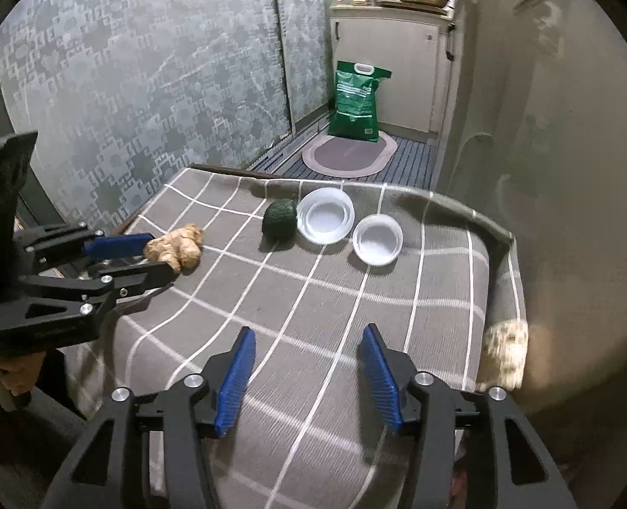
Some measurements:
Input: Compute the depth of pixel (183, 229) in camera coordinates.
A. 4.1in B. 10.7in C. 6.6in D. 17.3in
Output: C. 6.6in
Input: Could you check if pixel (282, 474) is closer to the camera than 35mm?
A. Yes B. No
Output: B. No
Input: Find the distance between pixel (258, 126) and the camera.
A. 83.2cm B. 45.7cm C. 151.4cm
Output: A. 83.2cm
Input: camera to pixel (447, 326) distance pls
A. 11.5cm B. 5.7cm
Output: A. 11.5cm
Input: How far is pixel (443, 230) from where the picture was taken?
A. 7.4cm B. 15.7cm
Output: B. 15.7cm
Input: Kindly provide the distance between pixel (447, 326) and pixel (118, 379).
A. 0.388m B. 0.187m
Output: B. 0.187m
